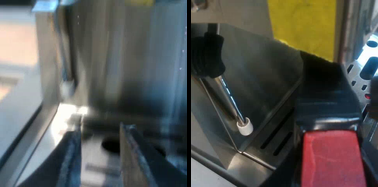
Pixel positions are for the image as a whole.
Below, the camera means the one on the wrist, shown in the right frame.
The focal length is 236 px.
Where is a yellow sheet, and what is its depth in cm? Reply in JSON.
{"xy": [304, 23], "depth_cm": 7.8}
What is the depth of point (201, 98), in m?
0.178
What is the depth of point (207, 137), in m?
0.203
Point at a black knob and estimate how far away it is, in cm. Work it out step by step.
Position in the image: (206, 54)
Edges: (208, 32), (208, 76)
Size in pixels = 76 - 32 = 44 px
True size ~ 2.8 cm
Depth = focal length * true size / size in pixels = 236 * 2.8 / 44 = 15.0 cm
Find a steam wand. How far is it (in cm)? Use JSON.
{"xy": [230, 101], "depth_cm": 19.7}
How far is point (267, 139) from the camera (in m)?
0.255
